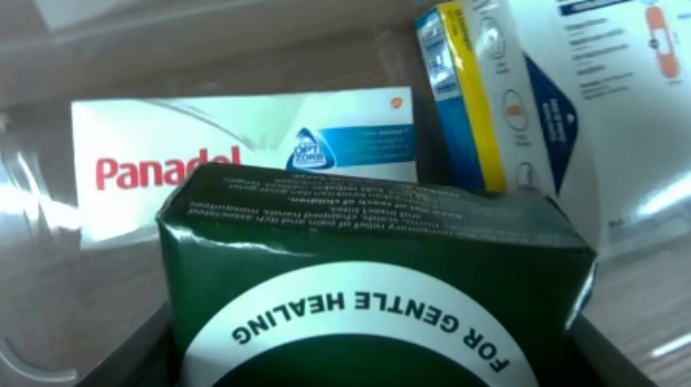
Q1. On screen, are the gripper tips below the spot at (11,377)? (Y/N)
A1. N.

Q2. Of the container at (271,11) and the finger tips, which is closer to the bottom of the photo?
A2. The finger tips.

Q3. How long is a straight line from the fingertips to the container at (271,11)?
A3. 15.1 centimeters.

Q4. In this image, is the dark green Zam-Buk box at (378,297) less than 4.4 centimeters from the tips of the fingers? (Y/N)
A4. Y.

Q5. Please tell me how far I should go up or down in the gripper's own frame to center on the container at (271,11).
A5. Up by 2.7 centimeters.

